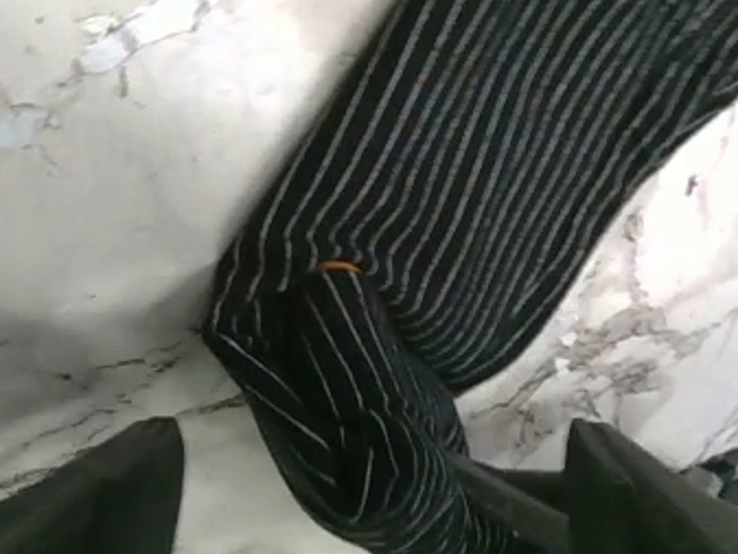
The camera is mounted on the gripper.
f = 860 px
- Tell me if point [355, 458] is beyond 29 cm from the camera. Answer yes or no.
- No.
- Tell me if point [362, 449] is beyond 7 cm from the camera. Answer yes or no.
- Yes.
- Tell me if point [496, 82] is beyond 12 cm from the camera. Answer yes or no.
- Yes.
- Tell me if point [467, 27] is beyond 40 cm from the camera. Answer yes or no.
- No.
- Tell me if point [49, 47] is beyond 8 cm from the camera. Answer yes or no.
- Yes.
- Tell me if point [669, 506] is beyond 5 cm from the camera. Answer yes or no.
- Yes.
